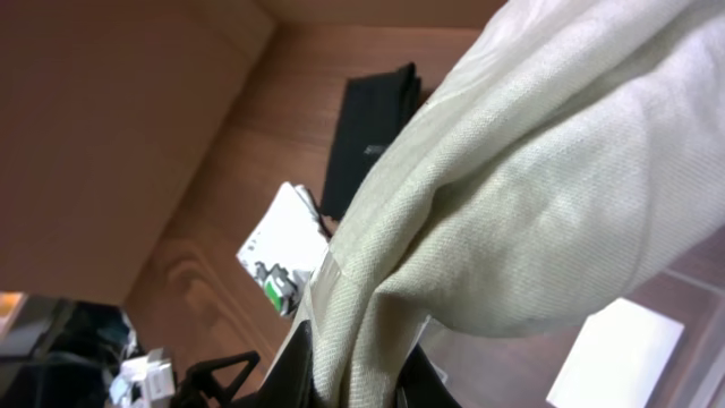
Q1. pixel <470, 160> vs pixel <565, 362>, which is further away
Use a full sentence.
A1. Out of pixel <470, 160> and pixel <565, 362>, the one further from the camera is pixel <565, 362>.

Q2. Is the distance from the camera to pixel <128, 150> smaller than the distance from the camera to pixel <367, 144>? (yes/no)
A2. No

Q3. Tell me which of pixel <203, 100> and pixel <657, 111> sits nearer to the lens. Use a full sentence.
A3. Depth-wise, of pixel <203, 100> and pixel <657, 111>, the nearer is pixel <657, 111>.

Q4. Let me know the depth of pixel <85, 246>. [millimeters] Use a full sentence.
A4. Measured from the camera, pixel <85, 246> is 775 mm away.

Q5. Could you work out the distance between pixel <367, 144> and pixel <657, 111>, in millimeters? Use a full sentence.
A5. Pixel <657, 111> lies at a distance from pixel <367, 144> of about 469 mm.

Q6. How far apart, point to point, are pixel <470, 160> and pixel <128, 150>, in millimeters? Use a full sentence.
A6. In the real scene, pixel <470, 160> and pixel <128, 150> are separated by 865 mm, point to point.

